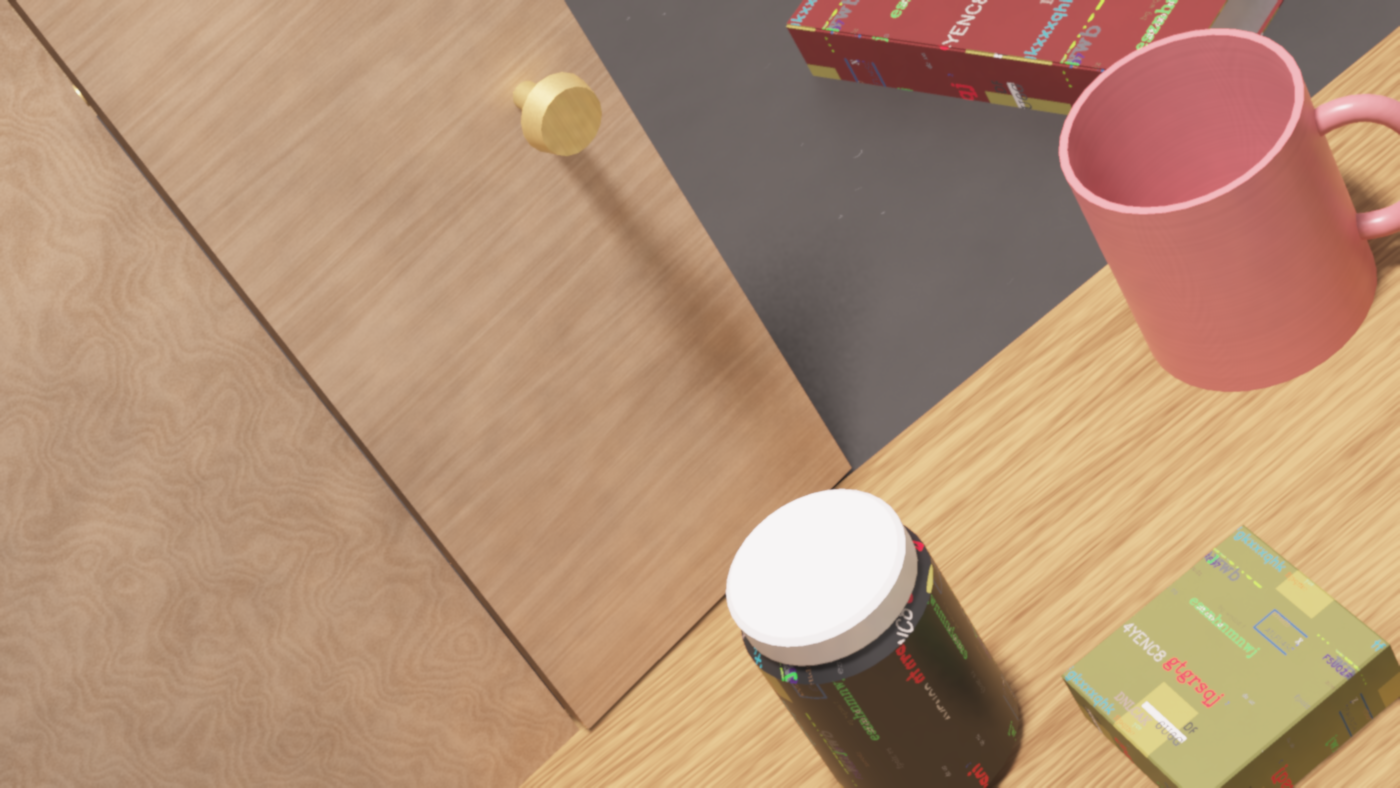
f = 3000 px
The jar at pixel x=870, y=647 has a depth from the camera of 980 millimetres.
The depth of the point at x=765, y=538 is 1008 millimetres.
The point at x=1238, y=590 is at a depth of 1017 millimetres.
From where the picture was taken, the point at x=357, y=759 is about 1083 millimetres away.
